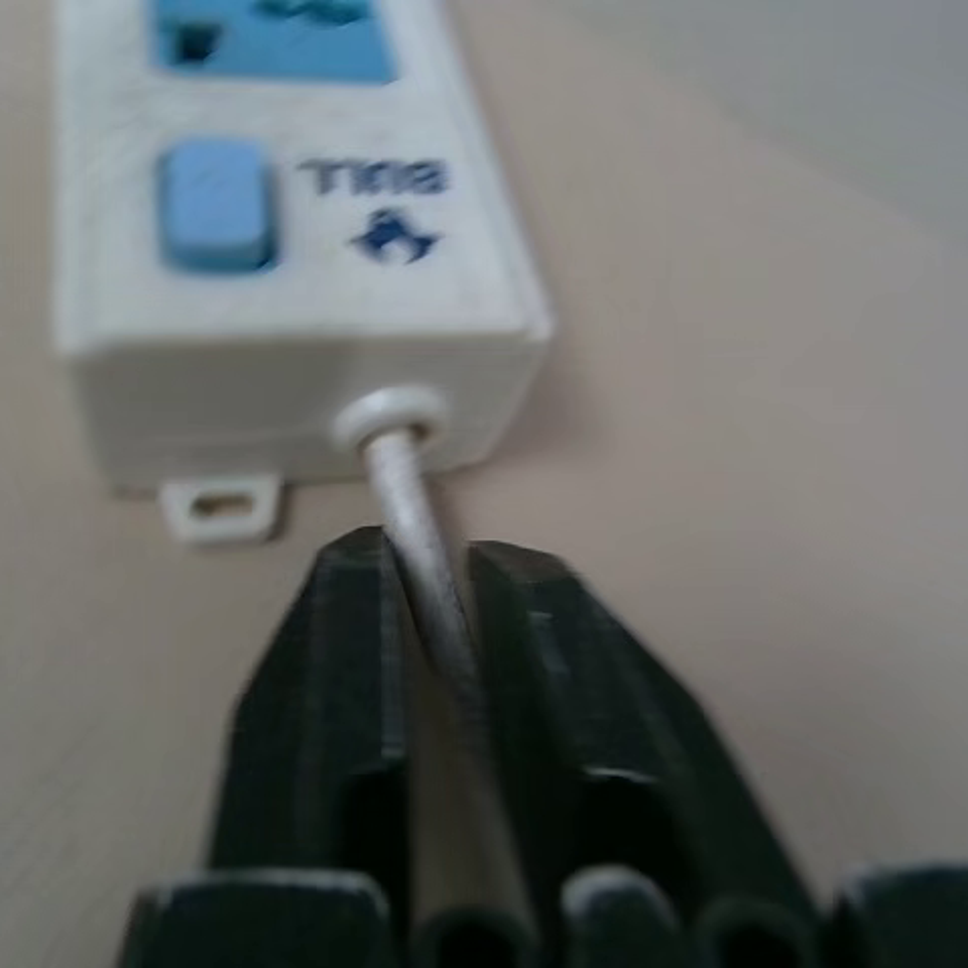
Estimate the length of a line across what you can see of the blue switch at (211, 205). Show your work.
Actual size ≈ 1.3 cm
Edges: (158, 205), (273, 205)
Size in pixels = 273 - 158 = 115 px
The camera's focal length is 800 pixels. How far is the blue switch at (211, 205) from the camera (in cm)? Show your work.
Distance from the camera = focal length · actual size / size in pixels = 800 · 1.3 / 115 = 9.0 cm
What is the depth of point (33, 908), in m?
0.09
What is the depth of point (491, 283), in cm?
10.0
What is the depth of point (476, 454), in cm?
11.5
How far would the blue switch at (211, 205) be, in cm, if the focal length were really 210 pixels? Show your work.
Distance from the camera = focal length · actual size / size in pixels = 210 · 1.3 / 115 = 2.4 cm
